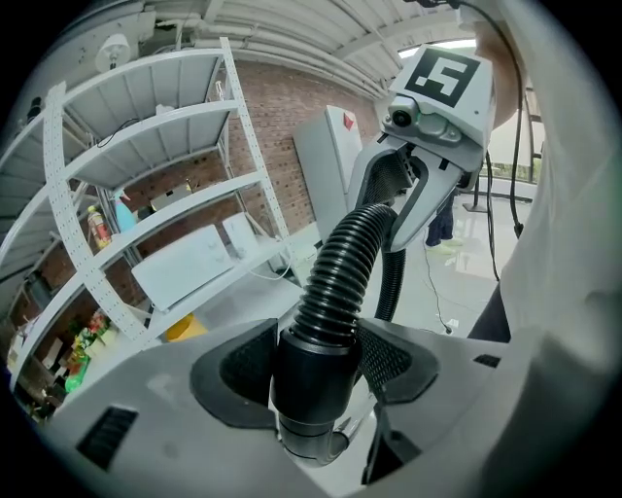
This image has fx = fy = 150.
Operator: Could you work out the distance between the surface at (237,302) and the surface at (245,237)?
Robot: 25.4 in
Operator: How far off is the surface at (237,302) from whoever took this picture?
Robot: 43.6 in
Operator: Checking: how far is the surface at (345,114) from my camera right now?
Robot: 45.0 in
